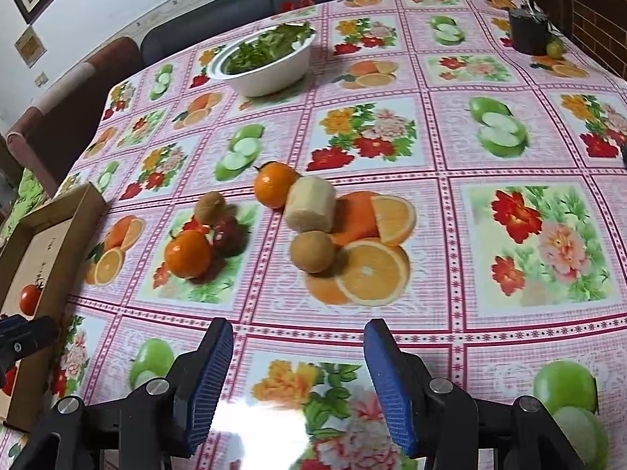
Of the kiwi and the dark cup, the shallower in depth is the kiwi.
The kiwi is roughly 2.7 cm across.
